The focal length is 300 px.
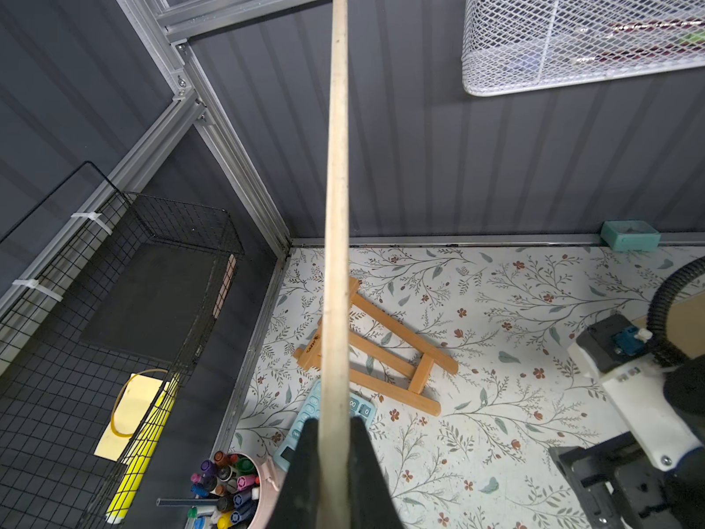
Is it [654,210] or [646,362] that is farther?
[654,210]

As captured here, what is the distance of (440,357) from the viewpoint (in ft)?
1.671

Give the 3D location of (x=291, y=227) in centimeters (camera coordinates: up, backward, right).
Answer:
(8.9, -76.1, -16.1)

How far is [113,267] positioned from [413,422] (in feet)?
1.590

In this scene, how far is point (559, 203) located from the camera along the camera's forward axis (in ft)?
1.882

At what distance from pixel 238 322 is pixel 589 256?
0.698 meters

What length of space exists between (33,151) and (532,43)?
1.727ft

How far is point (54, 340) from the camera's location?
0.980 ft

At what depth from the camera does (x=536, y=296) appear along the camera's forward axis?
21.86 inches

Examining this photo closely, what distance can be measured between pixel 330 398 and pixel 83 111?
465mm

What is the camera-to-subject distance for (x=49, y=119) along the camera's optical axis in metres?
0.307

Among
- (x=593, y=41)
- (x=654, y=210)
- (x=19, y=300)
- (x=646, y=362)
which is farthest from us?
(x=654, y=210)

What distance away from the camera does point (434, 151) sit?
1.738ft

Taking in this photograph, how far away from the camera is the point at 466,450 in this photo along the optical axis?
45.3 cm

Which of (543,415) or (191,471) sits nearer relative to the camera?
(543,415)

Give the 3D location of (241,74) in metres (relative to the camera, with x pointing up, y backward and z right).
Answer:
(0.292, -0.473, -0.183)

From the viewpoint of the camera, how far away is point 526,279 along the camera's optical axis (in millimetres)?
576
